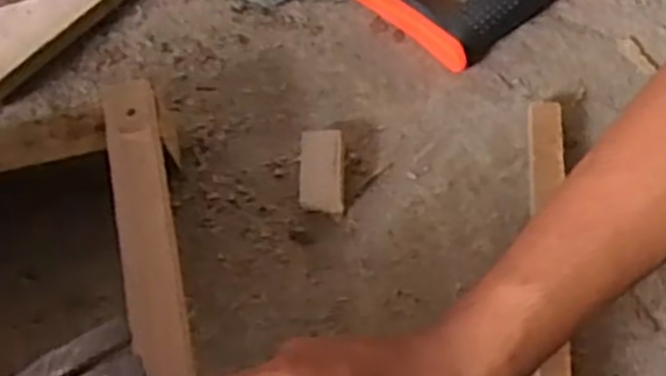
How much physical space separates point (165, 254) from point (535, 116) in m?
0.24

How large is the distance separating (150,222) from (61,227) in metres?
0.08

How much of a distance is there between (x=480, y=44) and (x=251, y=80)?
157mm

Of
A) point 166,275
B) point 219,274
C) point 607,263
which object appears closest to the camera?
point 607,263

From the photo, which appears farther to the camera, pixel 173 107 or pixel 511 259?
pixel 173 107

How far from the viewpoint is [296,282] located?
0.51 meters

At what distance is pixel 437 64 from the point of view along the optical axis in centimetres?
55.5

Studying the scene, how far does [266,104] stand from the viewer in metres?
0.55

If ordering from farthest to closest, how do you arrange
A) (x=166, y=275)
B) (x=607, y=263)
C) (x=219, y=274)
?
1. (x=219, y=274)
2. (x=166, y=275)
3. (x=607, y=263)

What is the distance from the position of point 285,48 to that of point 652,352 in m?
0.31

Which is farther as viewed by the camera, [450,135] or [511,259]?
[450,135]

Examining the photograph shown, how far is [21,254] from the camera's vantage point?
1.701 ft

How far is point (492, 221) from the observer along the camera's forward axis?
0.51m

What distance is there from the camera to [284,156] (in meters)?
0.54

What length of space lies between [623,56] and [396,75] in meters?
0.16

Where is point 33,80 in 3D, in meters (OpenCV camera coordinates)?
(-0.196, -0.072, 0.569)

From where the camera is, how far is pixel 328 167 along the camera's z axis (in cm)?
51.6

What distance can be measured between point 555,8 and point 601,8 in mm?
35

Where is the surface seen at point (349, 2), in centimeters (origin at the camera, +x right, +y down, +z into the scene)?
(1.2, -13.1, 57.8)

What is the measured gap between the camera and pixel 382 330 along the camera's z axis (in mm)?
493

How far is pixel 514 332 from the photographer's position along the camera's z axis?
1.190 feet

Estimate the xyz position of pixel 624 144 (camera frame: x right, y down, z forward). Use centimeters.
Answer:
(13.1, -1.9, 35.8)

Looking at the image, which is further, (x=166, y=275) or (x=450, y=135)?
(x=450, y=135)
